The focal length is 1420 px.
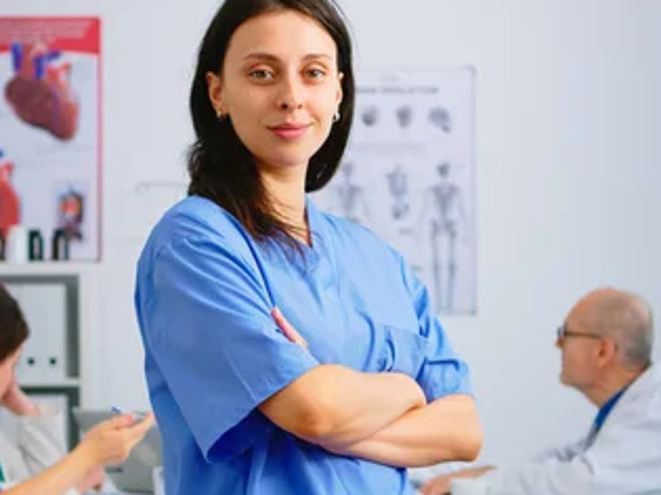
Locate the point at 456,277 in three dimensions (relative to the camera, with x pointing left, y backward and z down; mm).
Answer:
(-483, -5462, 117)

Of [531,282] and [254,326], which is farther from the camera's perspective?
[531,282]

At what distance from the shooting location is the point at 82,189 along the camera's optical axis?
544 cm

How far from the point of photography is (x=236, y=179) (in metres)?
1.64

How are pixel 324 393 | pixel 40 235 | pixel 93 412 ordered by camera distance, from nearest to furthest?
pixel 324 393 < pixel 93 412 < pixel 40 235

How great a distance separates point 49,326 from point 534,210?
189 cm

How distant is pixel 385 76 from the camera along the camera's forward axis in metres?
5.47

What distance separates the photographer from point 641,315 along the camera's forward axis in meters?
3.81

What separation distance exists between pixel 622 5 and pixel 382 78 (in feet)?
3.18

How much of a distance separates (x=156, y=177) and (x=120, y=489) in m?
2.07

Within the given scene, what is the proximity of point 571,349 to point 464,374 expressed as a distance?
6.95 ft

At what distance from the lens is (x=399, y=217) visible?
5471 millimetres

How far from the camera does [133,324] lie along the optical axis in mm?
5470

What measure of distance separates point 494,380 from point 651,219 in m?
0.86

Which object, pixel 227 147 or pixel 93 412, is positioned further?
pixel 93 412

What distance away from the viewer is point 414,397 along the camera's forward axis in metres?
1.64

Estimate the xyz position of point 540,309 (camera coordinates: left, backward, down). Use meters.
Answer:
(-0.80, -5.46, 0.24)

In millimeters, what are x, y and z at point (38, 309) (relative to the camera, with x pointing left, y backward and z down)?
(1055, -5090, 224)

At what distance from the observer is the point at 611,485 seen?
10.9ft

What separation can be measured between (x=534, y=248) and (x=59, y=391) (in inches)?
74.2

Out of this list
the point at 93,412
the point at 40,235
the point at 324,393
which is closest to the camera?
the point at 324,393

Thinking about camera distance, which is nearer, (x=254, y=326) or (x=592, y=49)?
(x=254, y=326)

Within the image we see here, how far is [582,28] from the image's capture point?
5514 millimetres
